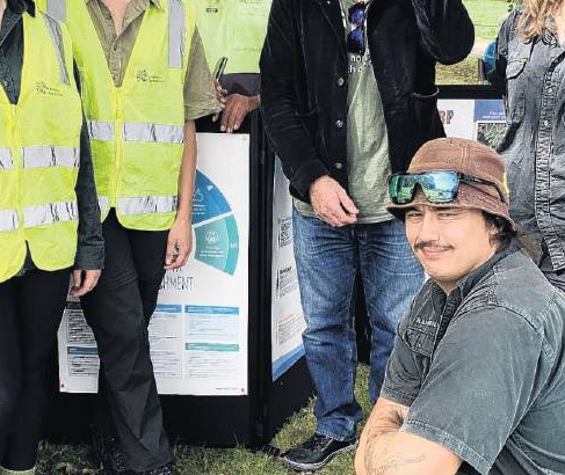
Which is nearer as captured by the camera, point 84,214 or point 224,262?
point 84,214

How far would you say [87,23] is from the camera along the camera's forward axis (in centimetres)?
306

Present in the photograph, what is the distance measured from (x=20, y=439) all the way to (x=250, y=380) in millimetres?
1068

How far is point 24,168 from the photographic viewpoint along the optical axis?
2.77 meters

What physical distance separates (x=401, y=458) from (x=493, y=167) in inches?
29.5

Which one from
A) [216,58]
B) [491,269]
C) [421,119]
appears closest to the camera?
[491,269]

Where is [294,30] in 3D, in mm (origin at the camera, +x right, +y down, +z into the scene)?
(43, -775, 3419)

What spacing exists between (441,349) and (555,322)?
266 mm

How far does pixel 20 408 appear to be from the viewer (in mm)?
3082

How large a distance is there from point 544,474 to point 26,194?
5.55 feet

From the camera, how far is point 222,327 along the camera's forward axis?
379cm

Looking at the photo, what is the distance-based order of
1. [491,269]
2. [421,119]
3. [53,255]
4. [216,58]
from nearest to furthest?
[491,269] → [53,255] → [421,119] → [216,58]

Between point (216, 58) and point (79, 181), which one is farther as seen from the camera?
point (216, 58)

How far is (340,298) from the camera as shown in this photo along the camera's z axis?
3680 millimetres

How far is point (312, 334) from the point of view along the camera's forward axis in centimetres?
375

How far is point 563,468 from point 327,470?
175 centimetres

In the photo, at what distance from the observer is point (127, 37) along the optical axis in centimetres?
313

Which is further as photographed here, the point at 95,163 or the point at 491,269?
the point at 95,163

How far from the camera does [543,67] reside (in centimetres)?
299

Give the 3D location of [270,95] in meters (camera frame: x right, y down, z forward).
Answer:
(-0.04, -0.54, 3.48)

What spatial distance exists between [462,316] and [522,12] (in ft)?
4.94

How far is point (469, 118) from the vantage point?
170 inches

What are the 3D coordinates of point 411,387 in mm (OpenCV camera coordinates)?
(344, 401, 2419)
